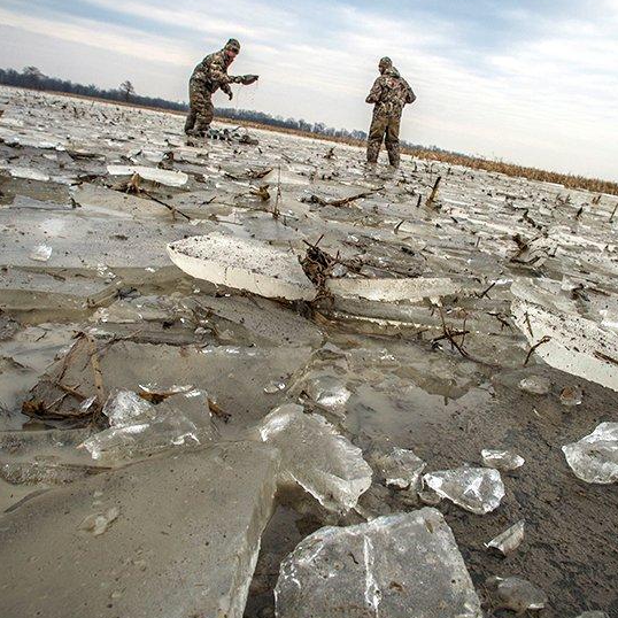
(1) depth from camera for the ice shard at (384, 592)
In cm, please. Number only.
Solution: 52.5
